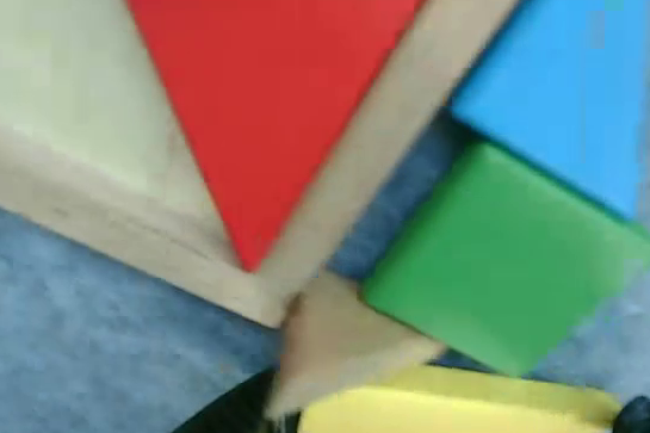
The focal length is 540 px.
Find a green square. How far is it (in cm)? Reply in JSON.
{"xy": [505, 259], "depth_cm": 8.8}
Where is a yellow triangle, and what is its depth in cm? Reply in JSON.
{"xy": [426, 430], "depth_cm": 11.0}
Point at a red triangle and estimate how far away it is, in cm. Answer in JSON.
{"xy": [266, 72], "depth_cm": 7.2}
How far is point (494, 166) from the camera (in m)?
0.079
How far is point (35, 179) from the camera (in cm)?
8.4
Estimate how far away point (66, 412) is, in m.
0.131
